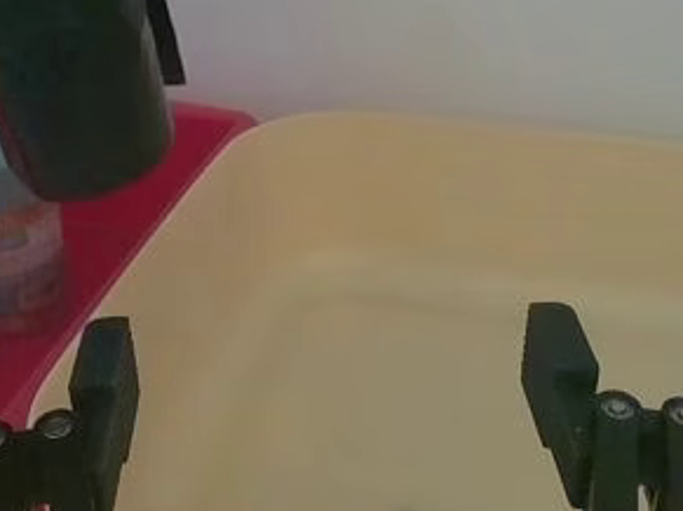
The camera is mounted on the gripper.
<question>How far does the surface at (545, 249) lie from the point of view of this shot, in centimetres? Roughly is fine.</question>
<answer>40 cm</answer>
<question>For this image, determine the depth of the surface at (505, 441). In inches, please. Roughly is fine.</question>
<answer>14 in</answer>
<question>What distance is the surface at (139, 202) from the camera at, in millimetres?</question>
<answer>440 mm</answer>
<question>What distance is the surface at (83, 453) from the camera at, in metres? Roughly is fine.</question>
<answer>0.15 m</answer>
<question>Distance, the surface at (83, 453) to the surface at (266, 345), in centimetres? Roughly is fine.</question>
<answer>24 cm</answer>
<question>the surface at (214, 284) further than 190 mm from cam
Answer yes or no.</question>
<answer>Yes</answer>
